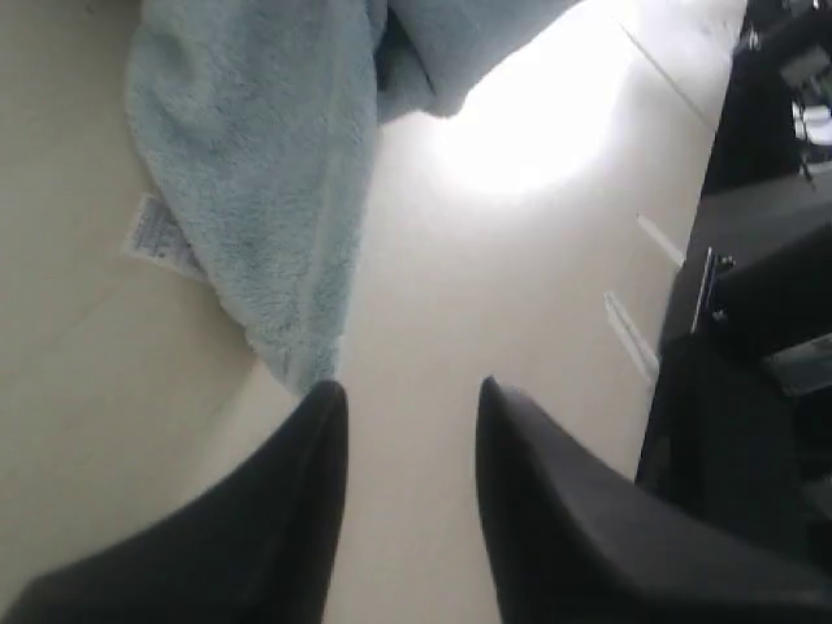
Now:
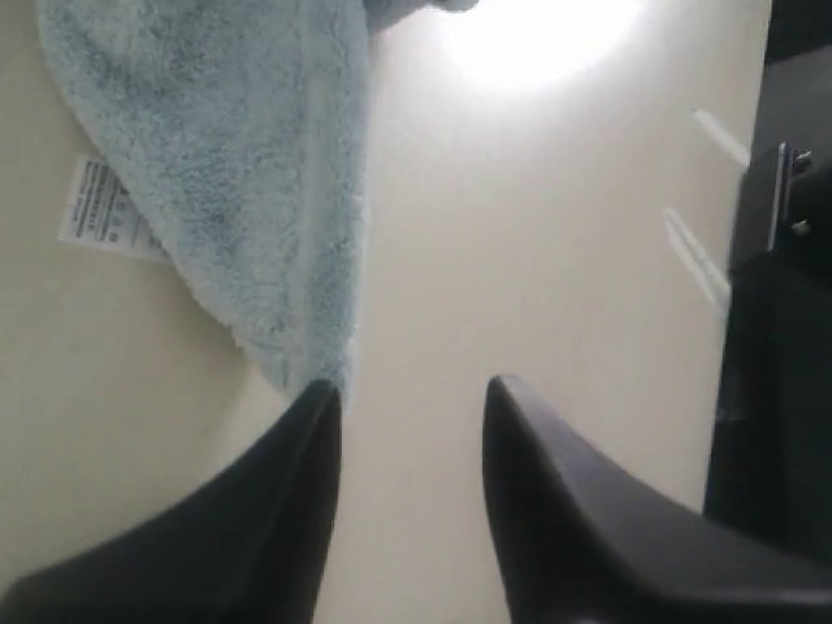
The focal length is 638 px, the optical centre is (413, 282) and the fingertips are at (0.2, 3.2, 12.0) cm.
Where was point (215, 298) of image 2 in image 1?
[238, 304]
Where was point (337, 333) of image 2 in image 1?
[332, 329]
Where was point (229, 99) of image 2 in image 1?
[267, 160]
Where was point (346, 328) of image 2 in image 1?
[339, 326]
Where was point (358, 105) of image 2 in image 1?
[365, 169]
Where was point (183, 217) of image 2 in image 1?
[221, 242]
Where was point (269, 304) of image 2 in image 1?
[281, 308]
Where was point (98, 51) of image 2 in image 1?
[170, 118]
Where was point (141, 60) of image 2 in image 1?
[204, 127]
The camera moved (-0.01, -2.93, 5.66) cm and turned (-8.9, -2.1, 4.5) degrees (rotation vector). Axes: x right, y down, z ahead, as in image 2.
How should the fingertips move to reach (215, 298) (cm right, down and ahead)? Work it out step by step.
Match in image 1: (238, 304)
Lens distortion: small
Without the rotation = (238, 304) rotated by (8.9, 2.1, -4.5) degrees = (260, 218)
Disparity in y = 218 - 298 = -80 px
Pixels from centre = 218 - 282 = -64 px
Depth = (focal length * move down - pixels from centre * move ahead) / disparity = (638 * (-2.93) - (-64) * 5.66) / (-80) = (-1869.34 - (-362.24)) / (-80) = -1507.1 / (-80) = 18.8 cm
Right of the camera = (x - centre x) * depth / focal length = (215 - 413) * 18.8 / 638 = -5.8 cm
Down from the camera = (y - centre y) * depth / focal length = (298 - 282) * 18.8 / 638 = 0.5 cm
From the fingertips = (right, down, depth) - fingertips = (-5.8, 0.5, 18.8) - (0.2, 3.2, 12.0) = (-6.0, -2.7, 6.8) cm
Is that point where the fingertips would close? no
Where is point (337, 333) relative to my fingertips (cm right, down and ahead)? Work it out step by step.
Match in image 1: (332, 329)
Lens distortion: small
Without the rotation = (332, 329) rotated by (8.9, 2.1, -4.5) degrees = (356, 235)
Disparity in y = 235 - 333 = -98 px
Pixels from centre = 235 - 282 = -47 px
Depth = (focal length * move down - pixels from centre * move ahead) / disparity = (638 * (-2.93) - (-47) * 5.66) / (-98) = (-1869.34 - (-266.02)) / (-98) = -1603.32 / (-98) = 16.4 cm
Right of the camera = (x - centre x) * depth / focal length = (337 - 413) * 16.4 / 638 = -2.0 cm
Down from the camera = (y - centre y) * depth / focal length = (333 - 282) * 16.4 / 638 = 1.3 cm
From the fingertips = (right, down, depth) - fingertips = (-2.0, 1.3, 16.4) - (0.2, 3.2, 12.0) = (-2.2, -1.9, 4.4) cm
Is that point where the fingertips would close? no
